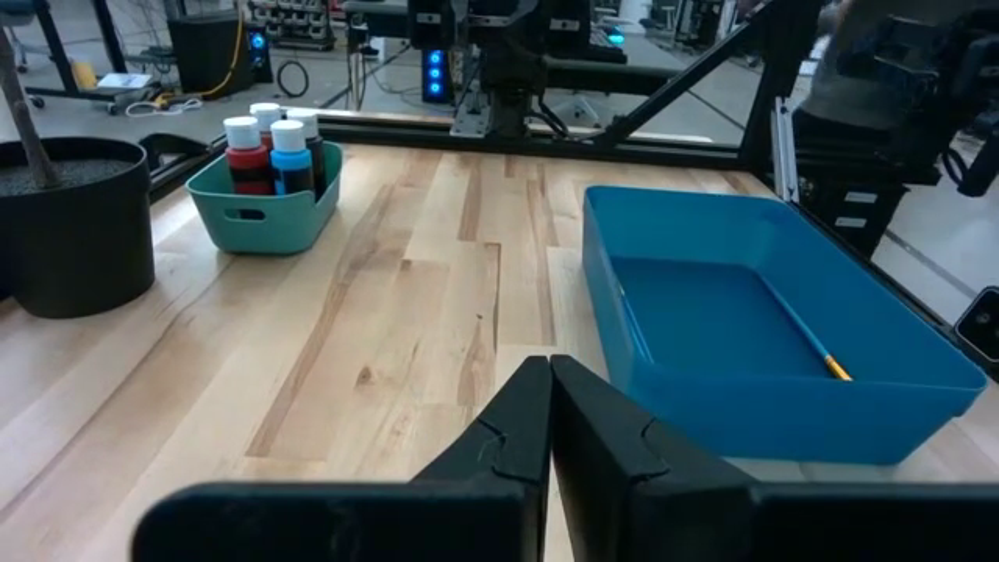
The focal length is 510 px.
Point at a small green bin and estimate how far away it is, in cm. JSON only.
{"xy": [258, 225], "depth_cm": 42.0}
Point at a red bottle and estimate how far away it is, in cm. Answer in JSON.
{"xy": [247, 156], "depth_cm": 44.2}
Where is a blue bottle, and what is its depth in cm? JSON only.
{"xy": [289, 155], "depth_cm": 43.9}
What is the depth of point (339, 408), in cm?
30.0
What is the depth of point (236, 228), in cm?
42.1
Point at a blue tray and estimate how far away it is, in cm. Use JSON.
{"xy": [712, 359], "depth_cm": 36.2}
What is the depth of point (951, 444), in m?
0.310
